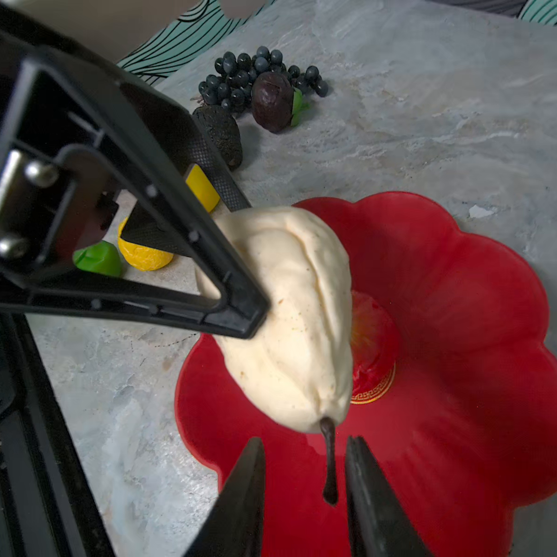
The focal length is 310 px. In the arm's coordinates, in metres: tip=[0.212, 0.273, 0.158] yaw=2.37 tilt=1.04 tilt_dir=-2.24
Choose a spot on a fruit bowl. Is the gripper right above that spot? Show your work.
Fruit bowl: pixel (472, 430)
Spot straight below the gripper: (341, 472)
Error right in the picture: about 0.088 m
Error up in the picture: about 0.020 m
Picture right, in the arm's axes = (cos(yaw), sin(yaw)) = (cos(2.37), sin(2.37)) = (-0.717, 0.697)
Picture up, in the arm's axes = (-sin(yaw), cos(yaw)) = (-0.697, -0.717)
Move = error right * picture right + error up * picture up = 0.088 * (-0.717, 0.697) + 0.020 * (-0.697, -0.717) = (-0.077, 0.047) m
Goal = tip + move = (0.212, 0.273) + (-0.077, 0.047) = (0.135, 0.320) m
Distance to move = sqrt((-0.077)^2 + 0.047^2) = 0.090 m
Lined up (within 0.02 m)? 0.090 >= 0.02, so no
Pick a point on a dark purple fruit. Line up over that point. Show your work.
Dark purple fruit: pixel (274, 91)
Spot straight below the gripper: (341, 472)
Error right in the picture: about -0.047 m
Error up in the picture: about 0.366 m
Picture right, in the arm's axes = (cos(yaw), sin(yaw)) = (cos(2.37), sin(2.37)) = (-0.717, 0.697)
Picture up, in the arm's axes = (-sin(yaw), cos(yaw)) = (-0.697, -0.717)
Move = error right * picture right + error up * picture up = -0.047 * (-0.717, 0.697) + 0.366 * (-0.697, -0.717) = (-0.221, -0.295) m
Goal = tip + move = (0.212, 0.273) + (-0.221, -0.295) = (-0.009, -0.022) m
Distance to move = sqrt((-0.221)^2 + (-0.295)^2) = 0.369 m
Already lined up (within 0.02 m)? 0.369 >= 0.02, so no
